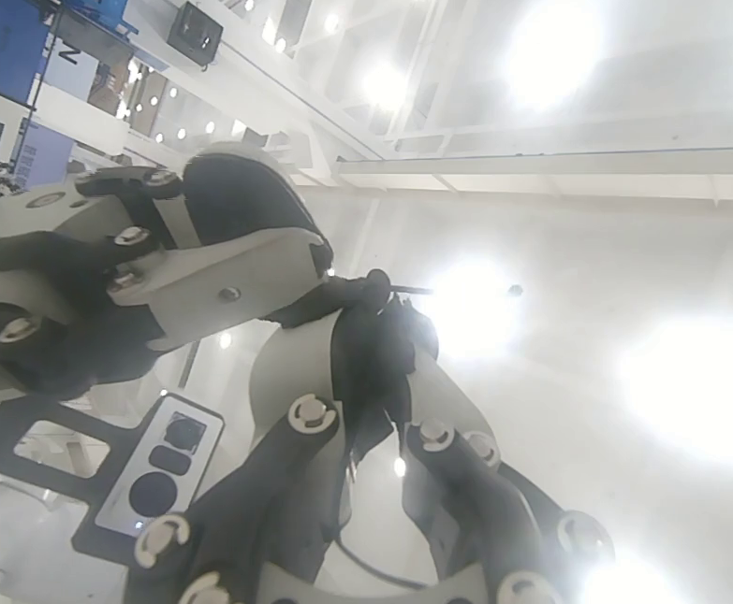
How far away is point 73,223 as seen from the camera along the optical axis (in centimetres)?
12.8

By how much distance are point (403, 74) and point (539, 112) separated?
189.1 cm

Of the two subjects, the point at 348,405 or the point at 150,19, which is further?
the point at 150,19

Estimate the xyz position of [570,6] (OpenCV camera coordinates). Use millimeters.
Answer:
(2172, -3122, 4528)

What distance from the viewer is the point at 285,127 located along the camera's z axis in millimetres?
6113

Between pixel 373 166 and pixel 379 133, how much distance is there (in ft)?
1.670

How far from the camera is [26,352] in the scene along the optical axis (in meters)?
0.102

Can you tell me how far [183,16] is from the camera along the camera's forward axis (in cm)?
504.8

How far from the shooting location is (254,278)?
0.371 ft

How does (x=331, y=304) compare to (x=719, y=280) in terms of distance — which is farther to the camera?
(x=719, y=280)

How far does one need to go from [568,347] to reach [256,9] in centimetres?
576.2

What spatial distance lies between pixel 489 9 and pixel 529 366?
4199 mm

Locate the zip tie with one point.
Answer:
(373, 290)

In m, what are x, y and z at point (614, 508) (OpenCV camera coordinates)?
(2.341, 1.955, 3.743)

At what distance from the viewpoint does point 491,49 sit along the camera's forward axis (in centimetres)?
498.7

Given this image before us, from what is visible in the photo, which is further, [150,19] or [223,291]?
[150,19]

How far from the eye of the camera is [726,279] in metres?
3.630

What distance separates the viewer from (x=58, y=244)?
0.337 feet
